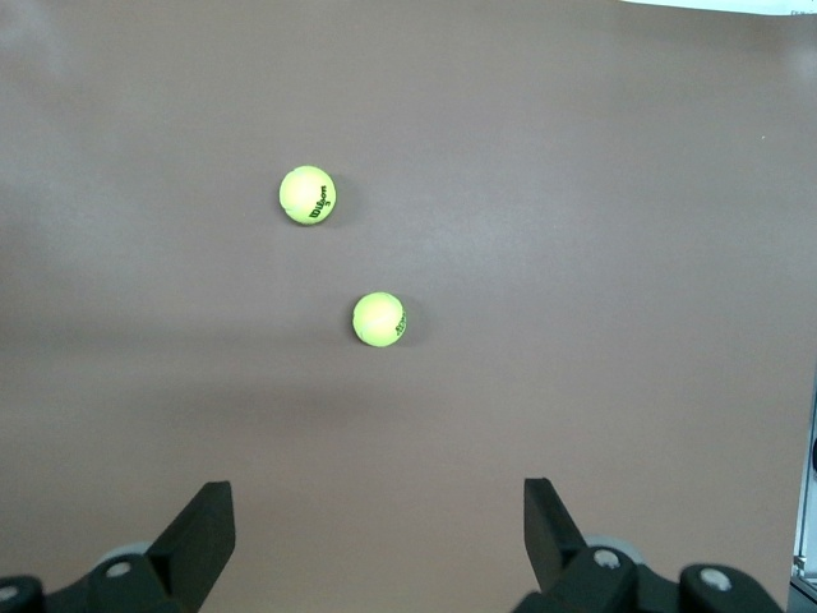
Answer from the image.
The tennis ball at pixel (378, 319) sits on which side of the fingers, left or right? Measured against the claw, the tennis ball at pixel (378, 319) lies left.
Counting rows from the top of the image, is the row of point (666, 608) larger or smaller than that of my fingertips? The row number is larger for point (666, 608).
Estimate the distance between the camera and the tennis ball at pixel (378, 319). From where the picture was taken, the tennis ball at pixel (378, 319) is about 59.7 cm away.
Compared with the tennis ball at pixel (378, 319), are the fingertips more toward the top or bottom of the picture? The fingertips are closer to the bottom edge than the tennis ball at pixel (378, 319).
